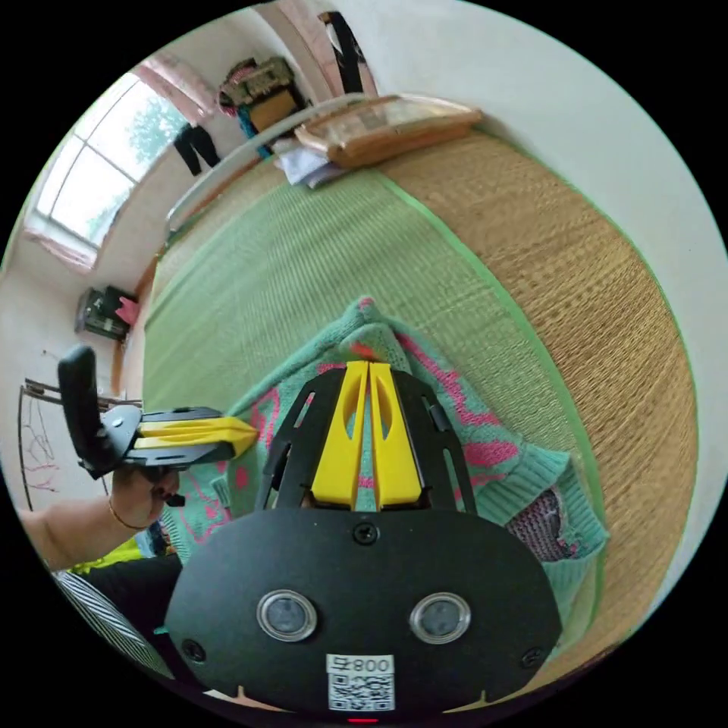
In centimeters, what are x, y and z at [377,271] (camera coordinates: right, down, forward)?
(1.2, -12.0, 24.3)

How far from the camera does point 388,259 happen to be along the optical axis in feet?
0.79

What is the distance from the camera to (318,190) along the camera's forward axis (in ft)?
1.05

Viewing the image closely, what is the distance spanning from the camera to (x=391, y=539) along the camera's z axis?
43 mm

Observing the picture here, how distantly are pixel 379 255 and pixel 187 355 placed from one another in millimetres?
393

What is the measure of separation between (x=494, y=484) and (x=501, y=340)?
137mm

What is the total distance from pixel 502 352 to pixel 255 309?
1.089 ft

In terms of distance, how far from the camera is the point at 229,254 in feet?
1.17

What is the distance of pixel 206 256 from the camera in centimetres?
39.5

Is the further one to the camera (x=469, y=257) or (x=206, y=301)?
(x=206, y=301)

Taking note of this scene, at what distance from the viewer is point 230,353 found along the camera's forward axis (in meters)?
0.29

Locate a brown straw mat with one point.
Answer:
(575, 265)

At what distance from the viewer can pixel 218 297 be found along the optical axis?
0.33 metres

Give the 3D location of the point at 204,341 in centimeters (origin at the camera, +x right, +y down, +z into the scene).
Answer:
(-29.5, -5.2, 31.8)

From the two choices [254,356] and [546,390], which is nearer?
[546,390]

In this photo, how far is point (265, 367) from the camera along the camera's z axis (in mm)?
263

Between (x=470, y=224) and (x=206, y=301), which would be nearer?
(x=470, y=224)

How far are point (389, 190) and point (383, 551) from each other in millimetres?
405
